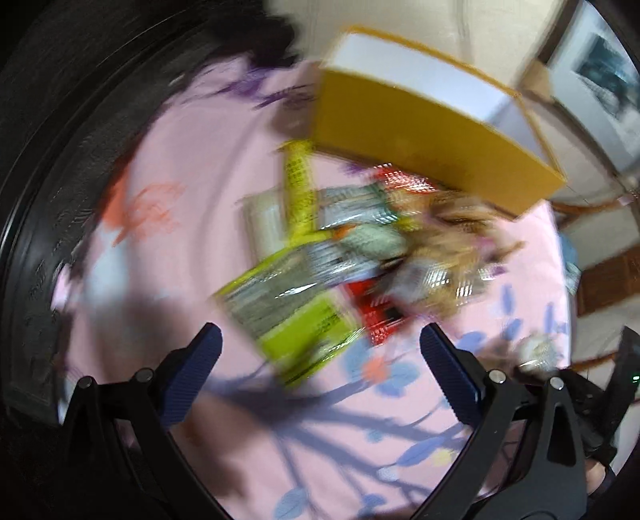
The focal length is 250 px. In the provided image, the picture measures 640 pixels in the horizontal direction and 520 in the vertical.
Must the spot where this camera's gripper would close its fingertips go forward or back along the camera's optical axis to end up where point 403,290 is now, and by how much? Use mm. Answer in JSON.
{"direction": "forward", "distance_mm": 44}

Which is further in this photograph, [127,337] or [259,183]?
[259,183]

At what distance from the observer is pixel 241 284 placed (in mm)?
190

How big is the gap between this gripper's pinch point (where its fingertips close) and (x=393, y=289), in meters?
0.074

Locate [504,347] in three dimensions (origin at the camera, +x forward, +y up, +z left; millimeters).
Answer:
(219, -112, -223)

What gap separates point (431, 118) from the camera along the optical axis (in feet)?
0.637

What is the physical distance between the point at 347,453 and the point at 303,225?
0.220m

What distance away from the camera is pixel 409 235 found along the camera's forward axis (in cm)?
21.6

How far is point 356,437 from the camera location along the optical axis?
0.176m

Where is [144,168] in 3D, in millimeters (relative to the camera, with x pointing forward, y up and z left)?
(239, 110, 222)

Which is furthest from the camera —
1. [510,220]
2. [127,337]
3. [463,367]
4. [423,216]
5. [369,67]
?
[369,67]

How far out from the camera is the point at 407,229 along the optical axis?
226 millimetres

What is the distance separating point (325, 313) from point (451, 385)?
130mm

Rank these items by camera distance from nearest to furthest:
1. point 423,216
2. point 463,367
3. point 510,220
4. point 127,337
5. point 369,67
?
point 463,367 < point 127,337 < point 423,216 < point 510,220 < point 369,67

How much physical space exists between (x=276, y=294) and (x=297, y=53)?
447 mm

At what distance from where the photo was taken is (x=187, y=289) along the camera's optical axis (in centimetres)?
20.9

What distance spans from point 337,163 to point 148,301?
259 mm

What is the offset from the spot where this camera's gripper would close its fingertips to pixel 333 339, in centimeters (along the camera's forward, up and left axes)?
(7.0, -3.8, -1.2)

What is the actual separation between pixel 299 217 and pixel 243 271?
0.238ft

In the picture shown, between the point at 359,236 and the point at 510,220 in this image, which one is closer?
the point at 359,236

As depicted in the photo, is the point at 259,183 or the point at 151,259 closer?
the point at 151,259

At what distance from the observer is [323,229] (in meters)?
0.229

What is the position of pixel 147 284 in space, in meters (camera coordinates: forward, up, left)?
(0.192, -0.028, 0.164)

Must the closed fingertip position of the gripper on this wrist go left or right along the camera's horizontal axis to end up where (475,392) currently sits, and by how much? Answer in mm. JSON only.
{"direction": "right", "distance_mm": 52}

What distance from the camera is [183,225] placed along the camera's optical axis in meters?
0.234

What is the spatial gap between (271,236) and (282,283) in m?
0.046

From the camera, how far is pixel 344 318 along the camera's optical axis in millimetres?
205
